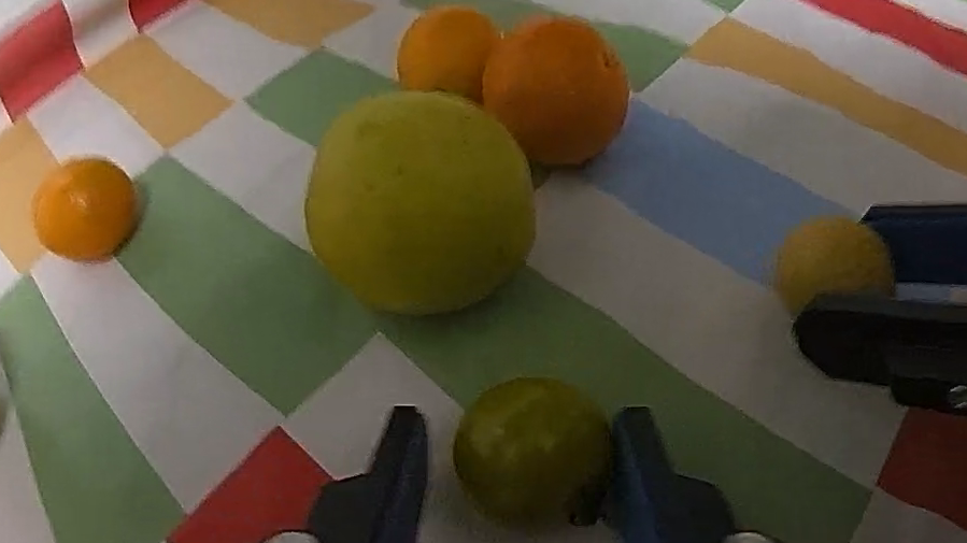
[request] Which side of the small mandarin at <87, 210> is the midpoint between the small mandarin at <87, 210> and the large yellow-green fruit at <417, 203>, left or right?
a) right
b) left
[reply] a
[request] With only rightward moves allowed in the camera's view, which of the small mandarin at <87, 210> or the large yellow-green fruit at <417, 203> should be moved to close the gap between them?
a) the large yellow-green fruit
b) the small mandarin
[reply] b
